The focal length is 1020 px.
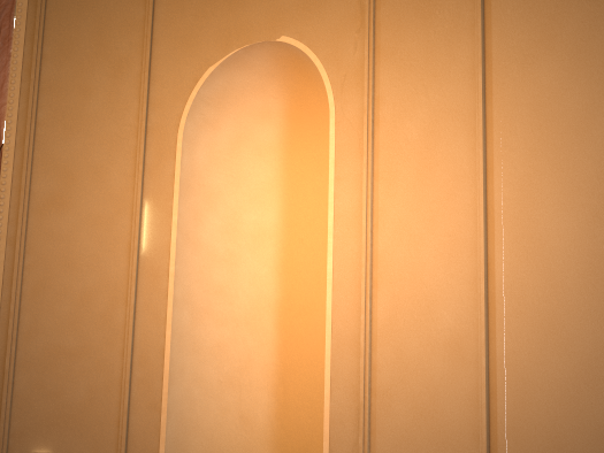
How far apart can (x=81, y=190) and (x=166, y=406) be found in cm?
128

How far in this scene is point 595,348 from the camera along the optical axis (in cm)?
357

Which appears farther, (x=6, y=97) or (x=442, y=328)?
(x=6, y=97)

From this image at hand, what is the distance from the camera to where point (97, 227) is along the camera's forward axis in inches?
215

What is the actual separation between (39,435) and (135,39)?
2.18m

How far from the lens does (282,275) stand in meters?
5.48

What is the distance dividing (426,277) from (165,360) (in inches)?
60.0

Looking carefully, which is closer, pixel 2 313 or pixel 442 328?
pixel 442 328

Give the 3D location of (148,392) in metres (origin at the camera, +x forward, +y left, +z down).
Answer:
(5.17, 0.77, 0.84)

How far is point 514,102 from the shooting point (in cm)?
413

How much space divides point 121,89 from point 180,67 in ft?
1.18

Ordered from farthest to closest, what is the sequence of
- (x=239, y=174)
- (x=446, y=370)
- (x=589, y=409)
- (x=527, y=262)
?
(x=239, y=174), (x=446, y=370), (x=527, y=262), (x=589, y=409)

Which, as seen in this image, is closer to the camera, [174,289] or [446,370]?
[446,370]

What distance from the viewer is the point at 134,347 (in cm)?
526

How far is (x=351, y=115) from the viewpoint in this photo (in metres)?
4.88

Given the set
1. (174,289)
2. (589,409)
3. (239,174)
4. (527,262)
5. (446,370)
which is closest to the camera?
(589,409)

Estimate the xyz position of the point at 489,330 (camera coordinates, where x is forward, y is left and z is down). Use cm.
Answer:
(407, -75, 42)

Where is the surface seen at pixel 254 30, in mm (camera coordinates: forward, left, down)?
(5346, 246, -1026)

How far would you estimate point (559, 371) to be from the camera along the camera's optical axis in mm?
3723

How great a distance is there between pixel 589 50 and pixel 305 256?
2.13 meters

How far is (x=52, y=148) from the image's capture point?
5.63 m

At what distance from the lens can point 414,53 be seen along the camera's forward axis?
184 inches

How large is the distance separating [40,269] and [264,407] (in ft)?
4.59
